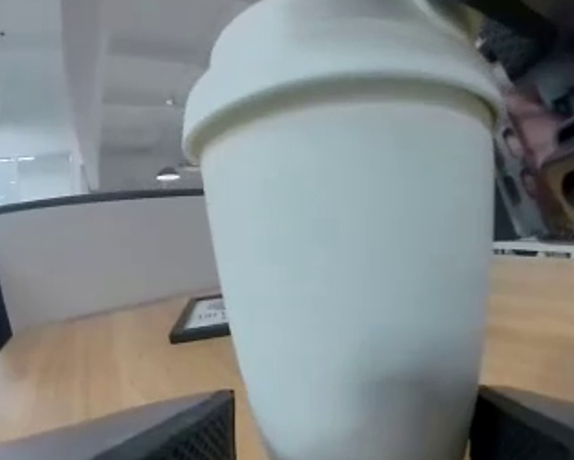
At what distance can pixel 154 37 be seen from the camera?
3574 millimetres

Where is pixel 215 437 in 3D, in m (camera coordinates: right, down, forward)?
(-0.023, 0.058, 0.068)

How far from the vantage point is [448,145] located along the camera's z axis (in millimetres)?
41

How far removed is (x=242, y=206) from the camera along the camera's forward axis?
0.171 feet

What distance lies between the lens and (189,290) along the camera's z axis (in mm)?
687

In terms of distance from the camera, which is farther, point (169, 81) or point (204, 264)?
point (169, 81)

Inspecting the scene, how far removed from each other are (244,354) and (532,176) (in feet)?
0.40

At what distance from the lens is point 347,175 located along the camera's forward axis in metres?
0.04

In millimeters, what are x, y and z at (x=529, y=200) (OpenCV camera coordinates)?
(100, -15, 88)

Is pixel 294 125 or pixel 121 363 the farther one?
pixel 121 363

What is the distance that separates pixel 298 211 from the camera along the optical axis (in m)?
0.05

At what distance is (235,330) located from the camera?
64 mm

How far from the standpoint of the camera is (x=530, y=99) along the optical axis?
0.07 m

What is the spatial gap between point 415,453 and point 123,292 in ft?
2.27

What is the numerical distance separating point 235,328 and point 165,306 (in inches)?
23.02

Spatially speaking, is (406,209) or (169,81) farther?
(169,81)

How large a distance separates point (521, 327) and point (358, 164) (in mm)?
369

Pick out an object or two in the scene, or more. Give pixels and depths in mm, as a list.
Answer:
- white bottle [347,347]: 46 mm
